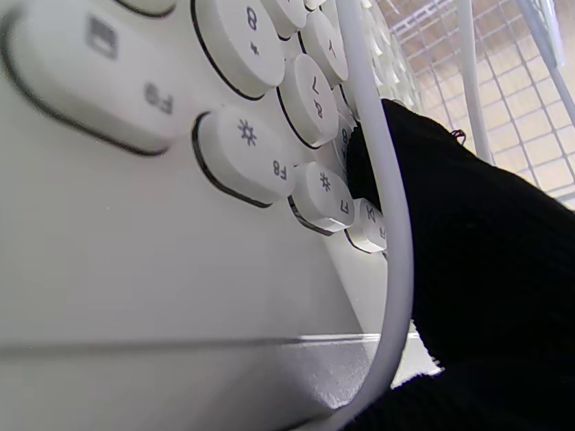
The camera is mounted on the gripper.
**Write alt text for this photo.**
Close-up of a white keyboard with rounded keys, a white cable crossing in front and a black fabric-like object on the right.

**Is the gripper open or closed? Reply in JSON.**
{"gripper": "unclear"}

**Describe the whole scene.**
A white keyboard with rounded keys fills much of the view, seen very close and at a tilted angle. A white cable curves down in front of it, and a dark, fuzzy-edged object covers much of the right side. A white wire grid stands in the upper right, with a tan surface visible through it.

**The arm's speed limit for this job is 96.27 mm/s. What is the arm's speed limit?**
96.27 mm/s

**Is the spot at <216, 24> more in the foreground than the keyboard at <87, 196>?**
no

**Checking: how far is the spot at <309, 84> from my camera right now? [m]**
0.095 m

